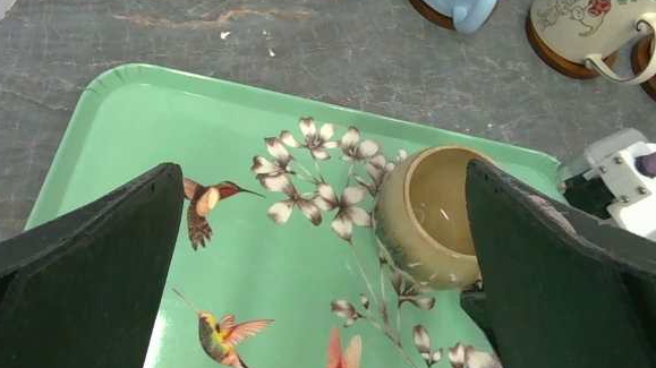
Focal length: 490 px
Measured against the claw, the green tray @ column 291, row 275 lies left.
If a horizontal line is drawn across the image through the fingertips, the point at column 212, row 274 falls below it.
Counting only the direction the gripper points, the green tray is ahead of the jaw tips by 0.061 m.
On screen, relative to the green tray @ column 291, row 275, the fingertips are higher.
